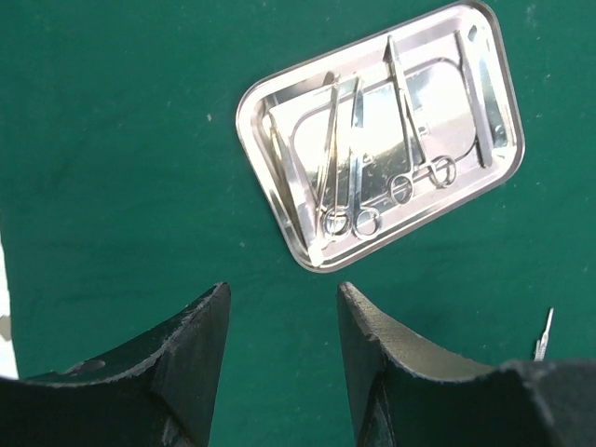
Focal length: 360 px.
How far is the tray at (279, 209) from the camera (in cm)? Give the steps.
True span ≈ 16.9 cm
Edge pixels: (351, 43), (432, 220)
Span in pixels = sqrt((432 - 351)^2 + (220 - 43)^2) = 195 px
Distance from the camera = focal length * true span / span in pixels = 360 * 16.9 / 195 = 31.2 cm
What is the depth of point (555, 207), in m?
0.375
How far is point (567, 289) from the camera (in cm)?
39.9
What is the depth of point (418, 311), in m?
0.351
